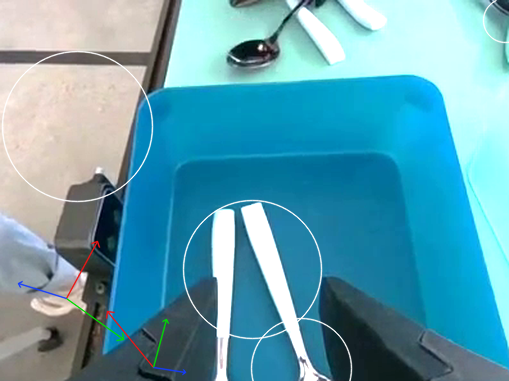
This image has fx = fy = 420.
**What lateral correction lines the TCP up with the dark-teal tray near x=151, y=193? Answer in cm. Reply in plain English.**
The lateral offset of the dark-teal tray near x=151, y=193 from the gripper fingertips is 6.7 cm left.

